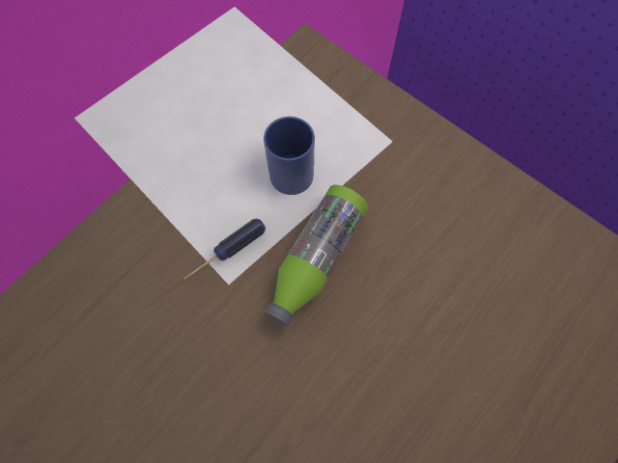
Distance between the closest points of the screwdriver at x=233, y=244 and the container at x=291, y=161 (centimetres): 4.8 cm
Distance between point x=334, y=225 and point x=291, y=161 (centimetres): 8.6 cm
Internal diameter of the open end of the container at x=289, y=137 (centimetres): 5.2 cm
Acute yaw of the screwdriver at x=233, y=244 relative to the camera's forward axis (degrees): 52°
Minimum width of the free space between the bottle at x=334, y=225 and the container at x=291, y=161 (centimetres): 2.8 cm
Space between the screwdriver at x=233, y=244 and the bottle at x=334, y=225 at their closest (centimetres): 4.4 cm
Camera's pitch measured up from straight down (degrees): 22°
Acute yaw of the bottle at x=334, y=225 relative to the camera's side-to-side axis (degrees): 60°
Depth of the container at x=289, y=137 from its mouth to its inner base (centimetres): 8.2 cm
